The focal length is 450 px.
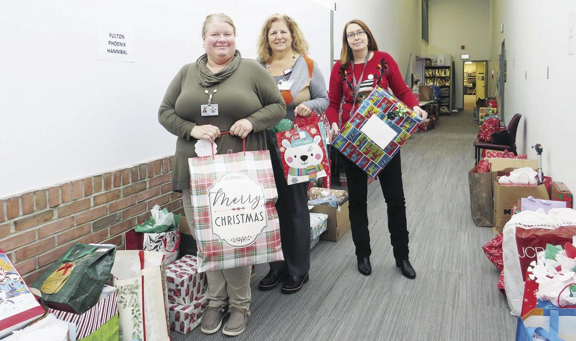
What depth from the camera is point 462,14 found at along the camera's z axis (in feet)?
55.0

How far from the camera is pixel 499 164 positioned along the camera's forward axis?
3740 mm

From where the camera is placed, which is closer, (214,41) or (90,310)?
(90,310)

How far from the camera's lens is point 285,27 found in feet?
7.49

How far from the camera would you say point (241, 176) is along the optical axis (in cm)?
188

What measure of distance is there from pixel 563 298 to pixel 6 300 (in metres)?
1.94

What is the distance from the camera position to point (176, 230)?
2.44 m

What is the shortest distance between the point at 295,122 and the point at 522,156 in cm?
298

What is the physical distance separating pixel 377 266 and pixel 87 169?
178 centimetres

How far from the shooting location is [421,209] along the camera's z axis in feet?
13.9

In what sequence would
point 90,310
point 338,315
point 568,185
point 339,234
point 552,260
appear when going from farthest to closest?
point 339,234, point 568,185, point 338,315, point 552,260, point 90,310

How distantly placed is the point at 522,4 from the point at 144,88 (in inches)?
209

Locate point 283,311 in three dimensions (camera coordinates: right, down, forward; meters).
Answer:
(-0.02, 0.72, 2.29)

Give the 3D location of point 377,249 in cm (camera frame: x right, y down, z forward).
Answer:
(63, 55, 317)

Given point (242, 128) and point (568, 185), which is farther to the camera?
point (568, 185)

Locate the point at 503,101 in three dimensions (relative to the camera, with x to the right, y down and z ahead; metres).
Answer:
(4.58, -1.47, 9.58)

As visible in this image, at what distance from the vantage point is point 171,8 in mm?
2637

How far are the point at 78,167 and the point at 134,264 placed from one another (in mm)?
526

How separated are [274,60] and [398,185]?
0.97 meters

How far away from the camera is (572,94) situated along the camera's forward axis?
2.77 m

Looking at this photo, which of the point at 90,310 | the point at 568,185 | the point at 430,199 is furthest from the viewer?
the point at 430,199

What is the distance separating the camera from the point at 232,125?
200 centimetres

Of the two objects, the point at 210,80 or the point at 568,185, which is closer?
the point at 210,80
